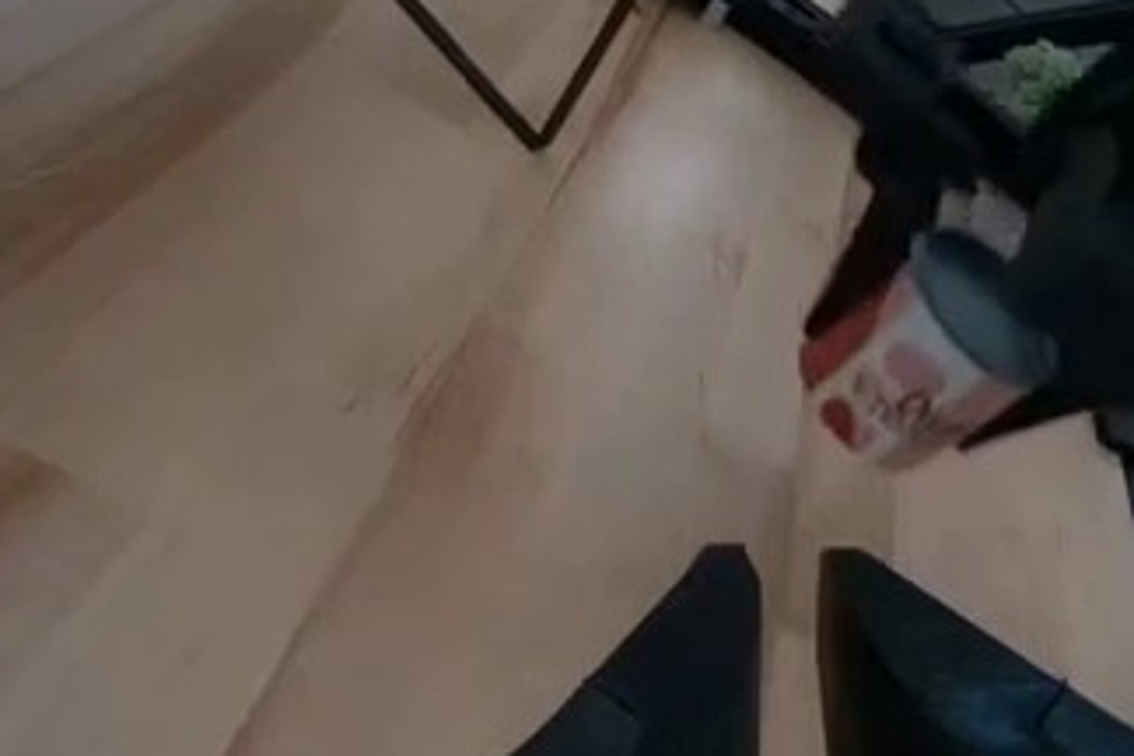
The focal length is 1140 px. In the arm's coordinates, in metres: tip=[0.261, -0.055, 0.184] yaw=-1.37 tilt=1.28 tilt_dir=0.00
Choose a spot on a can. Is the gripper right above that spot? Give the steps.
Can: pixel (925, 362)
Going straight down, the gripper lands: below the picture
Offset right in the picture ~ 0.117 m
Offset up in the picture ~ 0.199 m
Picture right, in the arm's axes = (cos(yaw), sin(yaw)) = (cos(-1.37), sin(-1.37)) = (0.199, -0.980)
Picture up, in the arm's axes = (-sin(yaw), cos(yaw)) = (0.980, 0.199)
Move = offset right * picture right + offset up * picture up = 0.117 * (0.199, -0.980) + 0.199 * (0.980, 0.199) = (0.218, -0.075) m
Target = tip + move = (0.261, -0.055) + (0.218, -0.075) = (0.479, -0.130) m
Length of the move = sqrt(0.218**2 + (-0.075)**2) = 0.231 m
Lined up (within 0.02 m)? 0.231 >= 0.02, so no
